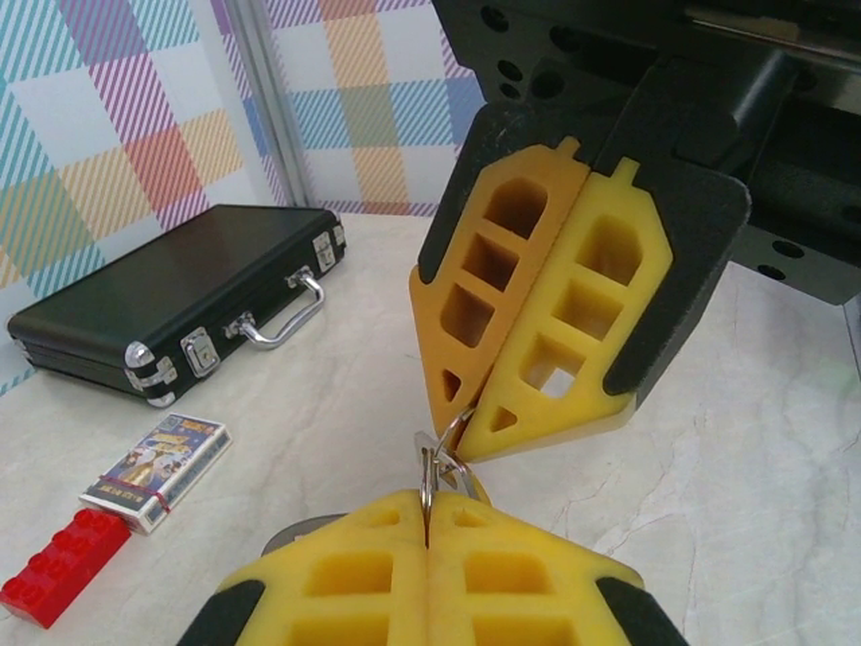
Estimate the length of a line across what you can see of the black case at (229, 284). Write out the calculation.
Real span ≈ 31.4 cm
Endpoints: (66, 374), (340, 224)
Apparent span = √((340 − 66)² + (374 − 224)²) = 312 px
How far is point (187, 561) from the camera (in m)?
0.323
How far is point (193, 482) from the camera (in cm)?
37.3
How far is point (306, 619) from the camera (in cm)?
5.9
